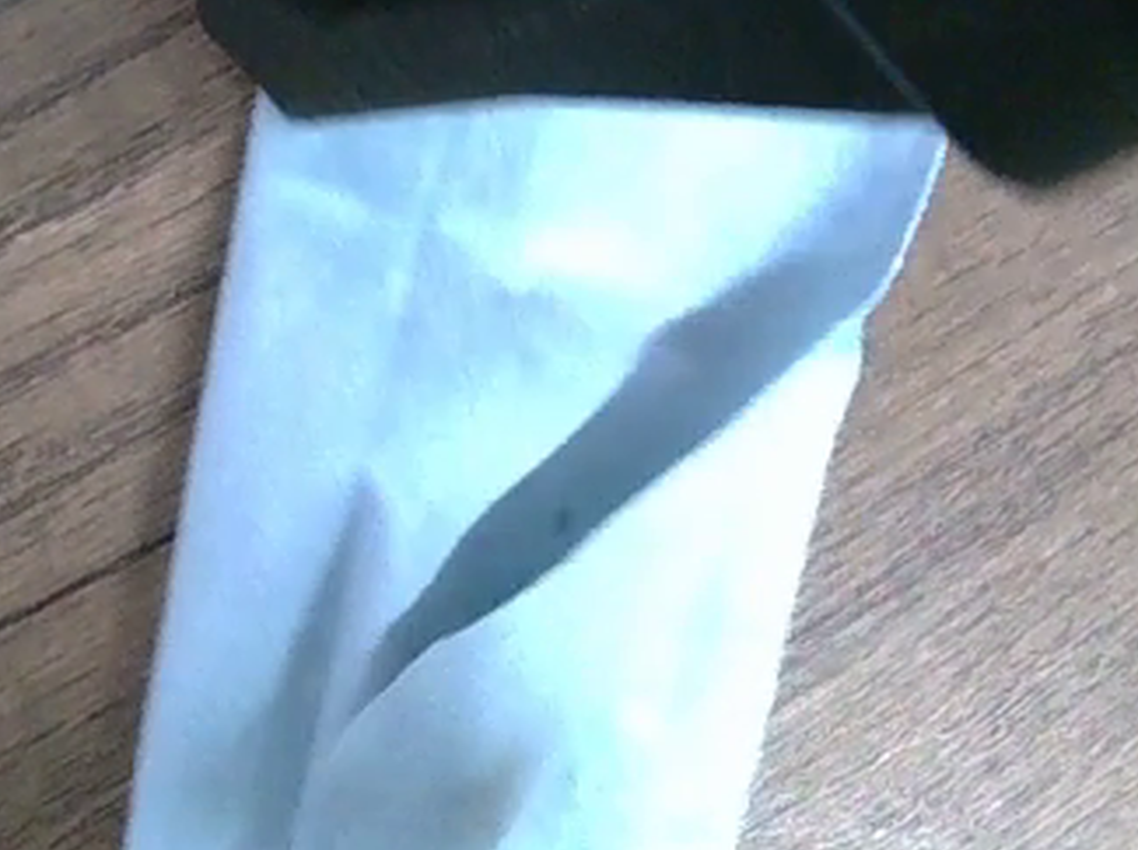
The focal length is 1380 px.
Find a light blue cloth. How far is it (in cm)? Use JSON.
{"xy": [537, 365], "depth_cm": 13.2}
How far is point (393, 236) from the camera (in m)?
0.130
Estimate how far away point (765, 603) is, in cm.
13.3
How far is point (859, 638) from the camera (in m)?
0.138
